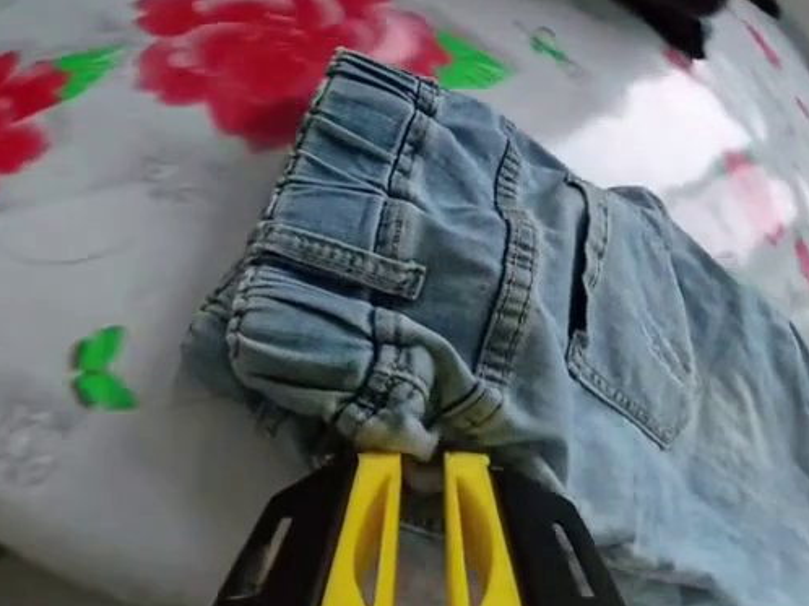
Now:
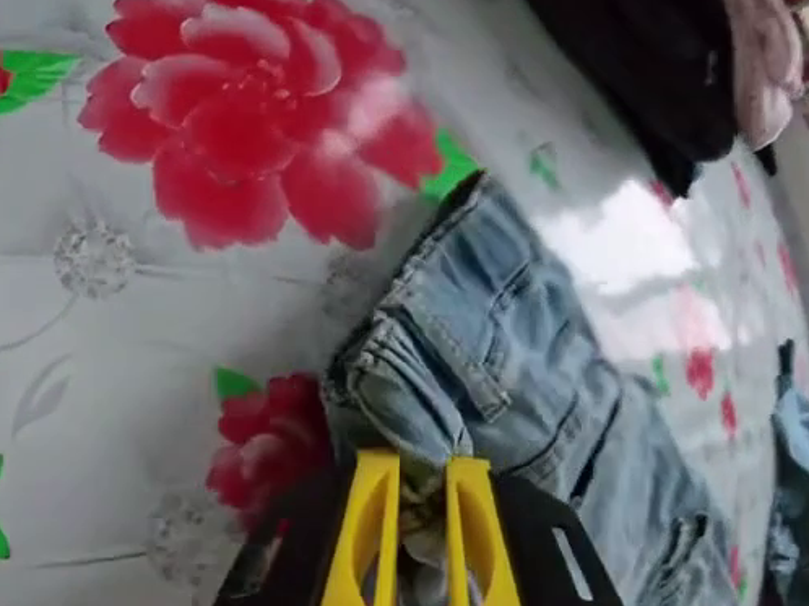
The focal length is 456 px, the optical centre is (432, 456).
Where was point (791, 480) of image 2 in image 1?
out of view
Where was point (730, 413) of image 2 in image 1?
[797, 258]
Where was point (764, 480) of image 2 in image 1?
out of view
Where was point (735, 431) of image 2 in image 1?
[808, 278]
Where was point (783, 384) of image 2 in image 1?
out of view
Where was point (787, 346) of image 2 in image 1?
out of view
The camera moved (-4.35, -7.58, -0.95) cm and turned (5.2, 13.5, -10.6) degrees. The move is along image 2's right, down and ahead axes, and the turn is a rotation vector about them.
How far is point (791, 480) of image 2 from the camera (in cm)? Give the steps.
Same point in image 1: out of view, so can't triangulate
Estimated depth ~ 86.5 cm
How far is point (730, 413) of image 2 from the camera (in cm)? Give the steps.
Same point in image 1: (797, 258)
Lens distortion: too large to triangulate
Estimated depth ~ 64.6 cm
